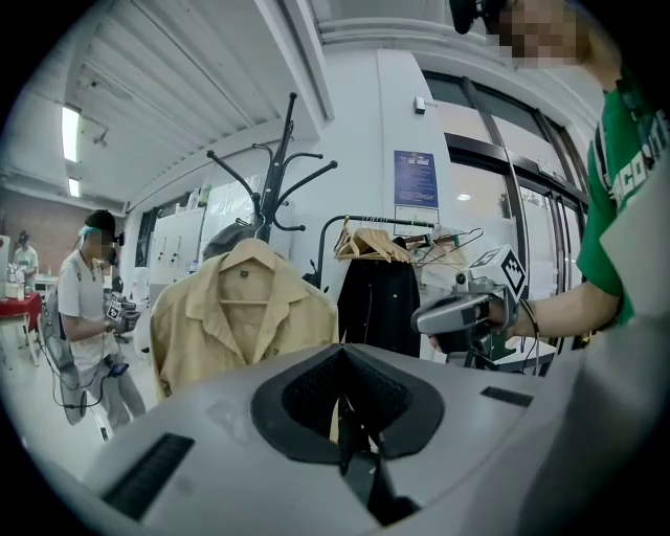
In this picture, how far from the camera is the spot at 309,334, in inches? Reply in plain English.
The z-distance from the camera to the spot at 309,334 is 14.8 in.
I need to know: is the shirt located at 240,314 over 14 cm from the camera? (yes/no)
yes
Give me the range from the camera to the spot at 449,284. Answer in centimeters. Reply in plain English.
The distance between the lens and the spot at 449,284 is 75.9 cm.
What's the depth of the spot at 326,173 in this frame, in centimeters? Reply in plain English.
From where the picture was taken, the spot at 326,173 is about 110.1 cm away.
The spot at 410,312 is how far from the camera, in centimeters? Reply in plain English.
The range from the camera to the spot at 410,312 is 59.5 cm.
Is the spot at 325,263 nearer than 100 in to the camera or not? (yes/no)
yes
